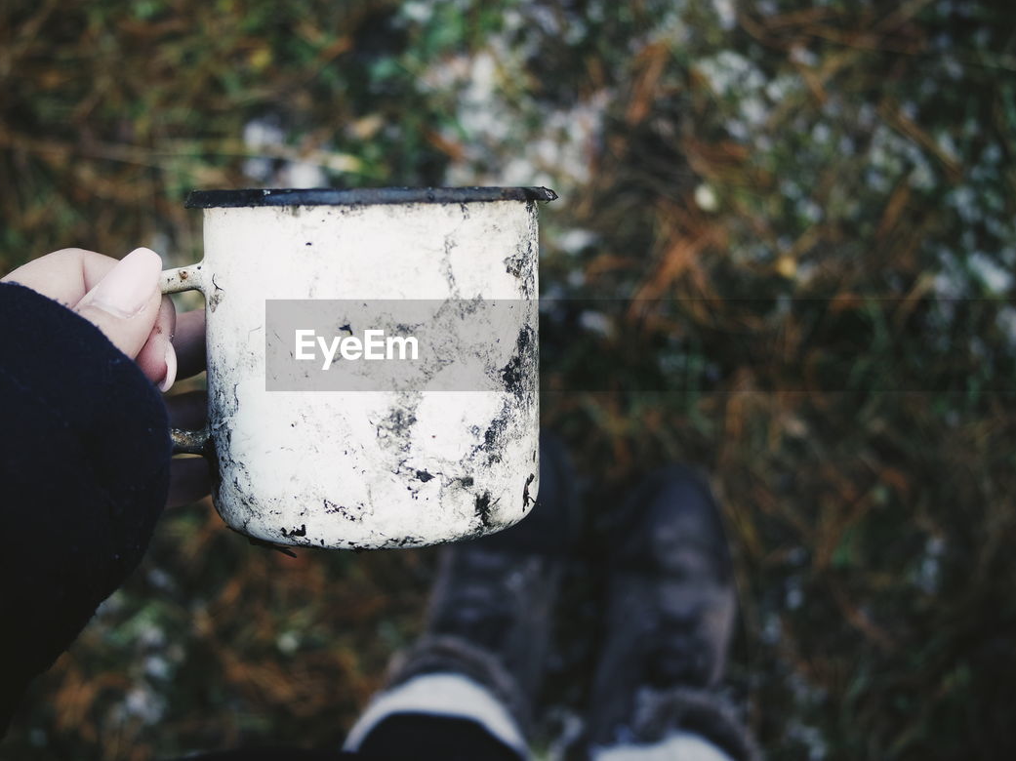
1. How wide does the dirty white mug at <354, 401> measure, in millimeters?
83 millimeters.
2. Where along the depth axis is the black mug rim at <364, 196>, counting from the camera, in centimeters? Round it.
22 centimeters.
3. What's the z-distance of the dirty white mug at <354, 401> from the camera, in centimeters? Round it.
23 centimeters.
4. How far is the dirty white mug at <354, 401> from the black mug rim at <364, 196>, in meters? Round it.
0.05 meters.
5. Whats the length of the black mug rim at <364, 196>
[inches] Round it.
3 inches.
